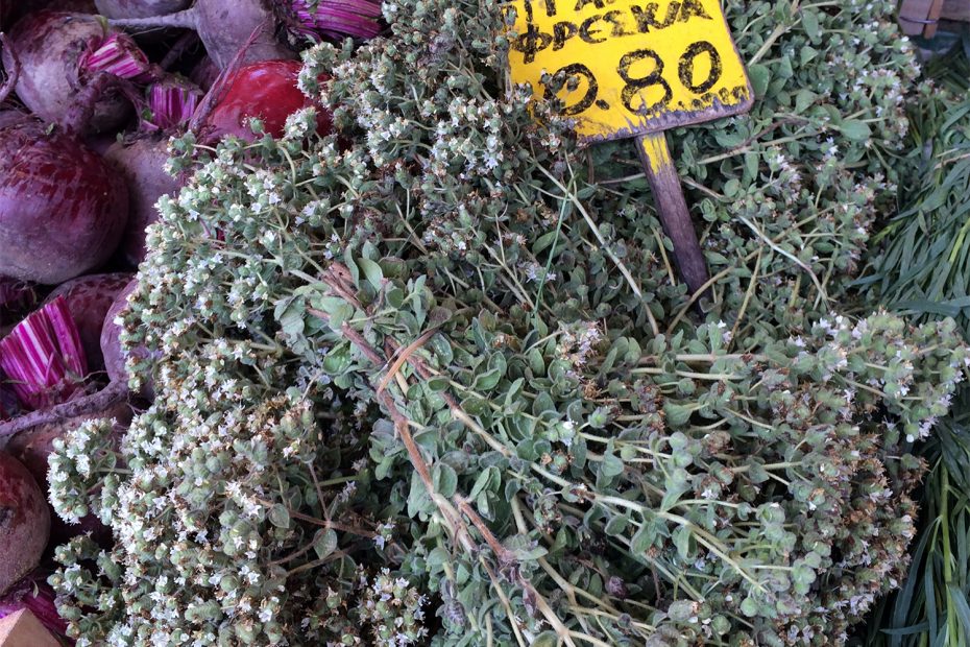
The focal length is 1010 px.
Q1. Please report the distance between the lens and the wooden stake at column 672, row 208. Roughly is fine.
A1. Roughly 56 centimeters from the viewpoint.

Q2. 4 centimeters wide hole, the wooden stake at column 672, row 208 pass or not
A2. yes

